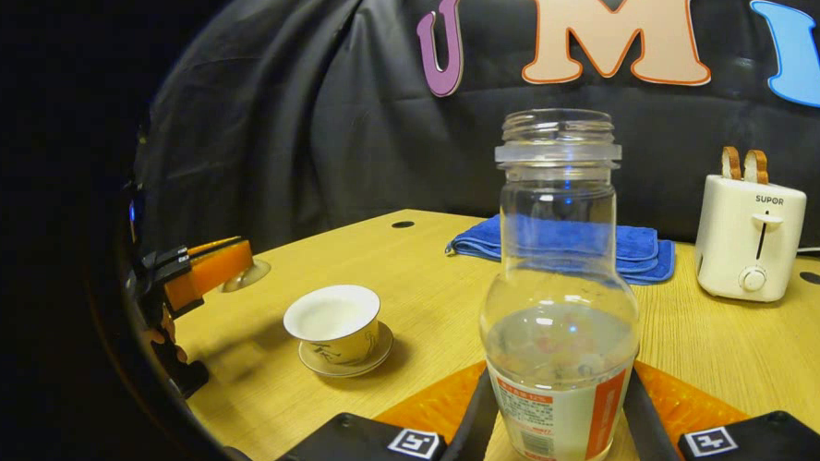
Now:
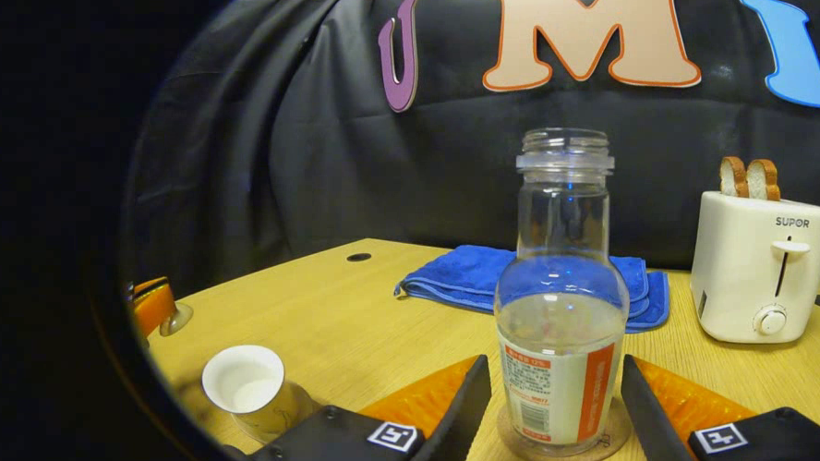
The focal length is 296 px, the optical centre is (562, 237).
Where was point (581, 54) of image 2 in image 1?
[607, 54]
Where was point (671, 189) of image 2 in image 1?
[682, 175]
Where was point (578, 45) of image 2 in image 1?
[605, 46]
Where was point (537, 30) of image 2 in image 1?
[569, 31]
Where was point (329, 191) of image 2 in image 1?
[372, 167]
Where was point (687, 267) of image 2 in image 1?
[693, 238]
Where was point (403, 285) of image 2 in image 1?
[452, 245]
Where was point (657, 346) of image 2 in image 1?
[662, 295]
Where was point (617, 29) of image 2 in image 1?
[639, 32]
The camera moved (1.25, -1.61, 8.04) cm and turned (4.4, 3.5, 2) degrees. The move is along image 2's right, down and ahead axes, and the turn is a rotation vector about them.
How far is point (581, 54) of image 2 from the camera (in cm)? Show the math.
In image 1: (607, 54)
Lens distortion: too large to triangulate
Depth ~ 35.9 cm
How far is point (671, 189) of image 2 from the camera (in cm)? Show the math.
In image 1: (682, 175)
Lens distortion: too large to triangulate
Depth ~ 39.7 cm
